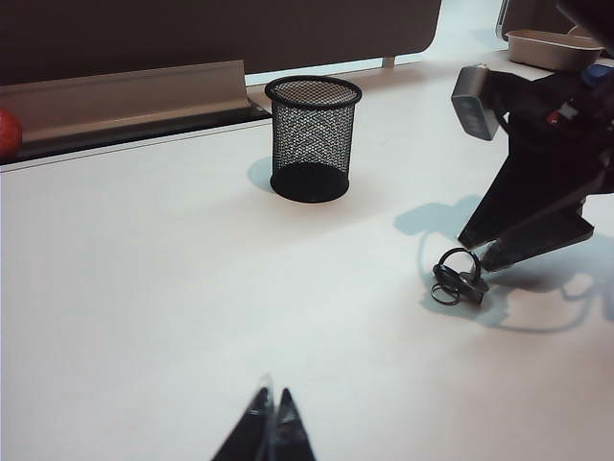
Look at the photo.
- How much distance separates the camera from pixel (1, 246)?
- 36 centimetres
- What's the range from the camera to pixel (187, 366)?
- 27 centimetres
- closer to camera: pixel (202, 90) or pixel (27, 25)?
- pixel (27, 25)
- I'd like the distance from the camera to pixel (547, 25).
- 99 centimetres
- Can you tell me whether pixel (401, 241) or pixel (207, 285) is closer to the camera?
- pixel (207, 285)
